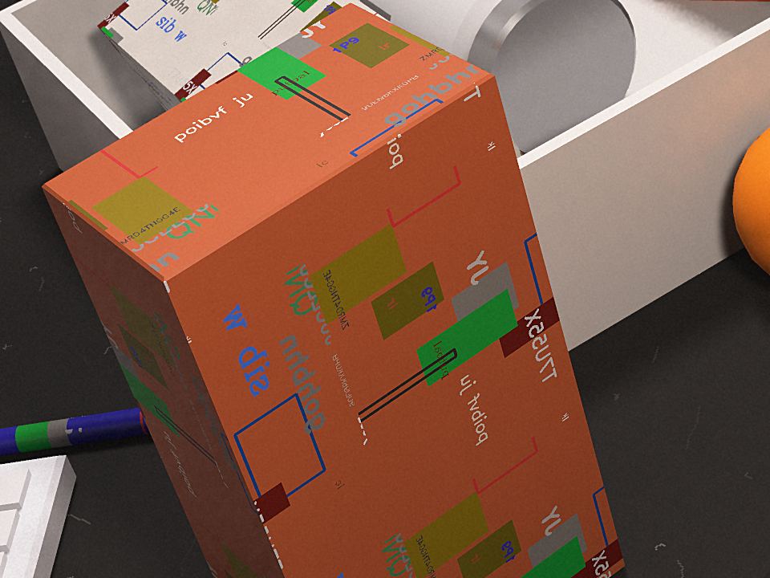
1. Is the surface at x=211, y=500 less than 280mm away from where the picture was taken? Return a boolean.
false
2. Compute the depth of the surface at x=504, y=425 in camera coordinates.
538mm
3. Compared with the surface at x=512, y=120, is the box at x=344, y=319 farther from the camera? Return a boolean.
false
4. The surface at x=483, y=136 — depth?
494mm
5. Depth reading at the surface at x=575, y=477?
562mm
